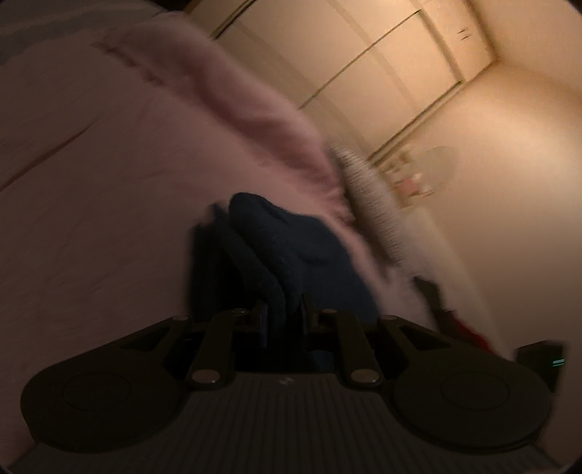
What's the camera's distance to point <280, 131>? 58.6 cm.
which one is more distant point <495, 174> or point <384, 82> Point <384, 82>.
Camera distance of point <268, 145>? 58.2 cm.
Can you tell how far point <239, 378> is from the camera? 6.1 cm.
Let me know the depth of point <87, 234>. 15.7 cm.
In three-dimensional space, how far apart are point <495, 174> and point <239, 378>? 215.5 cm.
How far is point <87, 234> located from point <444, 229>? 191.8 cm.
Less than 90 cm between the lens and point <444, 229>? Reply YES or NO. NO.
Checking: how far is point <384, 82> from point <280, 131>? 197.1 cm.
